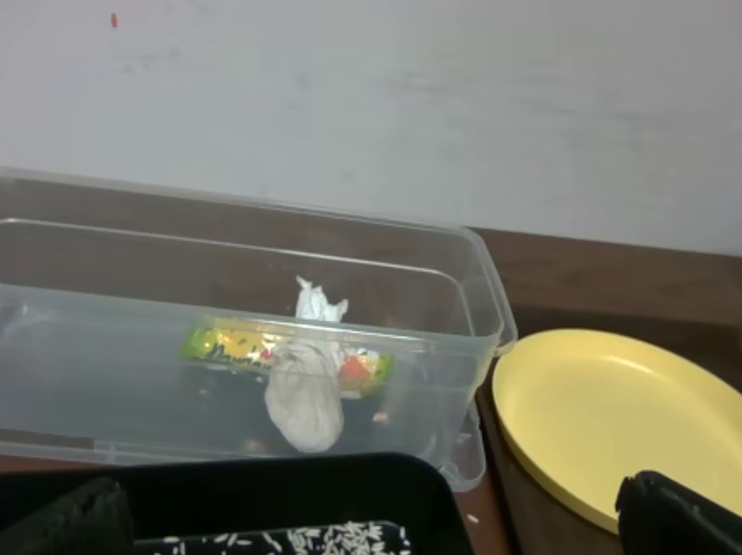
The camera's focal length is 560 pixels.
After going 50 centimetres forward, am I still short of the plate seen at (616, 410)? Reply YES or NO. NO
Would the gripper have to move left or right to meet the plate seen at (616, 410)? To center on the plate seen at (616, 410), the arm must translate right.
